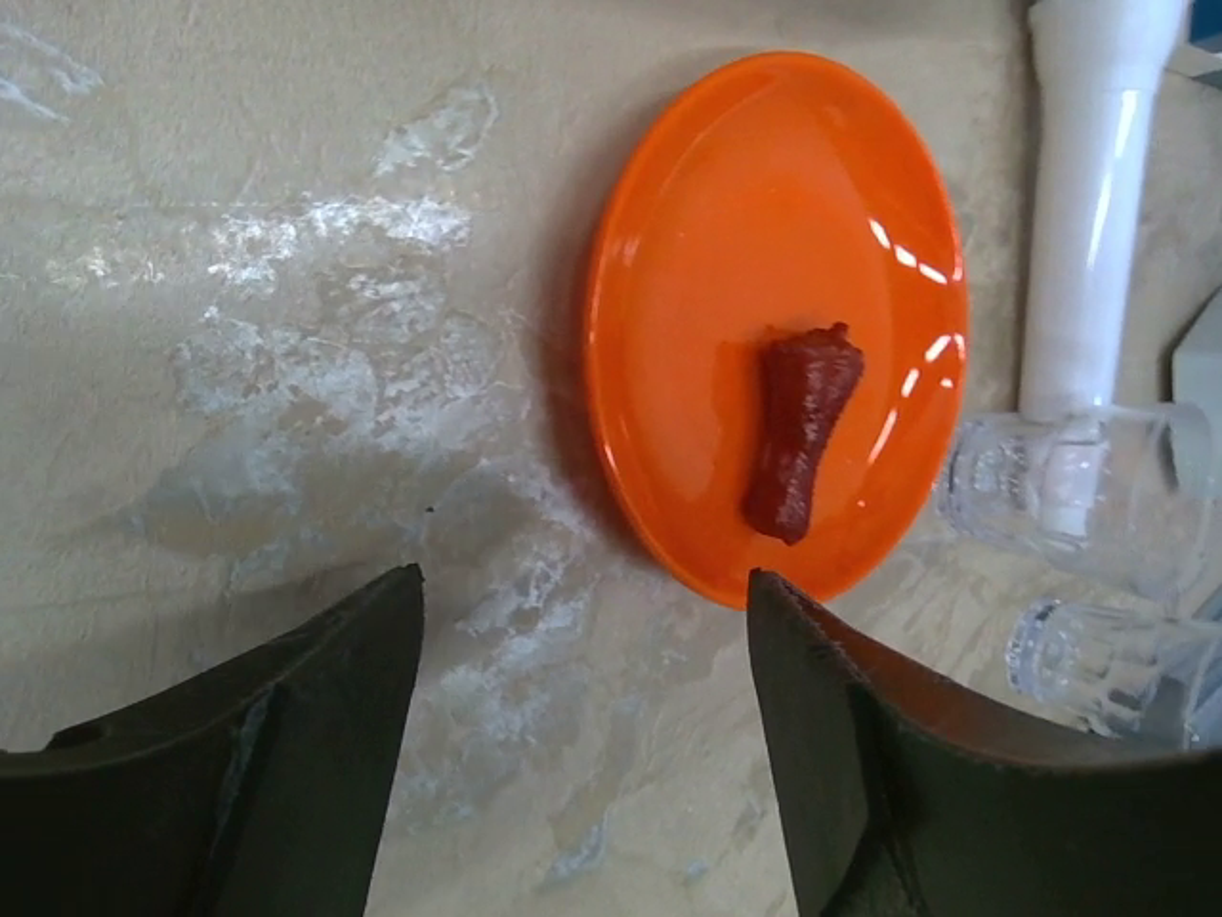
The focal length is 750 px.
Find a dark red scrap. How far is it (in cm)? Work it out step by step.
Pixel: (802, 432)
Endpoints: (753, 530), (823, 326)
Apparent size = sqrt((823 - 753)**2 + (530 - 326)**2) = 216 px
True size ~ 6.2 cm
Distance from the camera = focal length * true size / apparent size = 750 * 6.2 / 216 = 21.5 cm
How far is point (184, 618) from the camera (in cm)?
14.2
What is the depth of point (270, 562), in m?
0.150
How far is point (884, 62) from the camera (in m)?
0.237
